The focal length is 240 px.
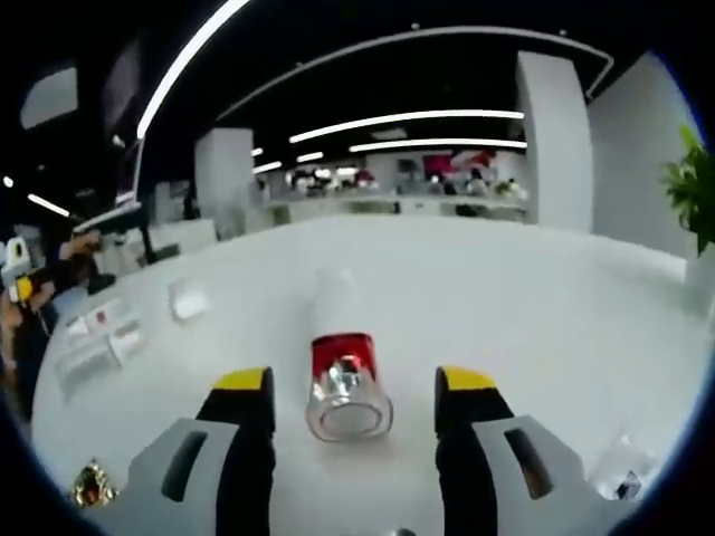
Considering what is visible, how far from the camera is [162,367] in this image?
0.14 metres

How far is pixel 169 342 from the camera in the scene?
0.17m

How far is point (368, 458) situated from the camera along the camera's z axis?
0.285 feet

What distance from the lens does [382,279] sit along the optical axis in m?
0.33

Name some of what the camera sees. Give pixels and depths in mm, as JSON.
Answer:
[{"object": "white jar", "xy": [188, 302], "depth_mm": 217}]

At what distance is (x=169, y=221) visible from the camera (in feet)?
11.24

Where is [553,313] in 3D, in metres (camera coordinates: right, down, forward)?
(0.221, 0.052, 0.192)

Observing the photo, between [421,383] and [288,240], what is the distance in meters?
0.58

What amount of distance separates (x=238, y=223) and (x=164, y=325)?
4131mm

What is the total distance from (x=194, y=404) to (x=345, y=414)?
0.11m

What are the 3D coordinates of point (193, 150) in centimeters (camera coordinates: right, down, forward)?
(-319.0, -230.8, 347.7)

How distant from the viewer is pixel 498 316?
8.11 inches

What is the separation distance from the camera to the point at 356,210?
9.260 ft

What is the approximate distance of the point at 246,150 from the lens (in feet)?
12.11

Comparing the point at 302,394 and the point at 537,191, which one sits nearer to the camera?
the point at 302,394

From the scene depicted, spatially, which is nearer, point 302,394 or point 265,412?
point 265,412

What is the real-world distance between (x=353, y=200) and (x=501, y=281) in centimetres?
261.3

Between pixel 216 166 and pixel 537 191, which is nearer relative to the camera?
pixel 537 191
